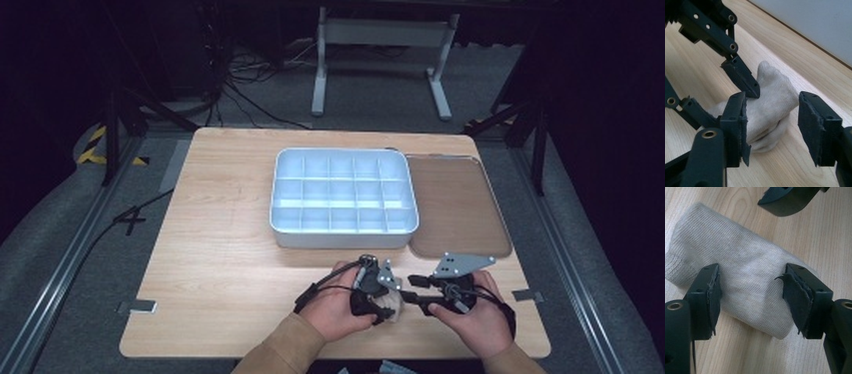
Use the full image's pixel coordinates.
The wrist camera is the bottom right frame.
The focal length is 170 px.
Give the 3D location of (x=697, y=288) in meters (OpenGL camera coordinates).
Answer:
(-0.027, -0.004, -0.071)

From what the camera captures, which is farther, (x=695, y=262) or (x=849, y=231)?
(x=849, y=231)

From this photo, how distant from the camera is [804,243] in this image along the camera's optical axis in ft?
0.480

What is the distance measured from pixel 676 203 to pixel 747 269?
0.095 meters

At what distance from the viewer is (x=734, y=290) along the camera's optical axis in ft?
0.321

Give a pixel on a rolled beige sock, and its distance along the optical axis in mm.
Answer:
(739, 274), 100 mm

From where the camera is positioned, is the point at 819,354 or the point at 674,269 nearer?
the point at 674,269

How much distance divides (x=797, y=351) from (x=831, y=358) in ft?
0.173

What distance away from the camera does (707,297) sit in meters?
0.070

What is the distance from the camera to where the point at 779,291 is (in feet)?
0.325

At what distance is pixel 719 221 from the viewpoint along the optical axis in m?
0.095

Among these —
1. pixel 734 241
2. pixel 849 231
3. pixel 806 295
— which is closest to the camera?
pixel 806 295

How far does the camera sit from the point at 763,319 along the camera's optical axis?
10.5 cm

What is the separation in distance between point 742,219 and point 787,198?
0.076 meters

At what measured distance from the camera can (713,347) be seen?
112 mm

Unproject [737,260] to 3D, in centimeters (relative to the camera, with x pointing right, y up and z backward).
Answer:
(-1.3, 1.2, -10.0)

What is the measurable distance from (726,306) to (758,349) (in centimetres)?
4.1

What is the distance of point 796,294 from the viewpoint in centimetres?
8.7
